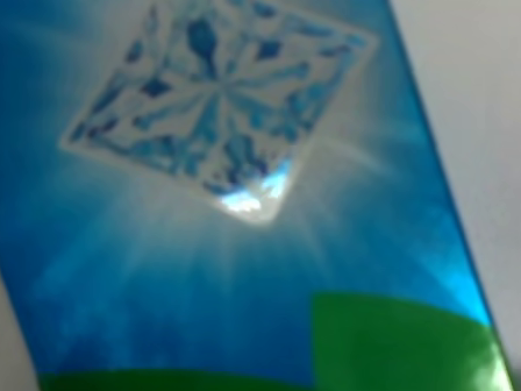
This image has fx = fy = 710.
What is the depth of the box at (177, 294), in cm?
8.4
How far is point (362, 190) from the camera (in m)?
0.09
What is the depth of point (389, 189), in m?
0.09
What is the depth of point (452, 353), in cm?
8.5
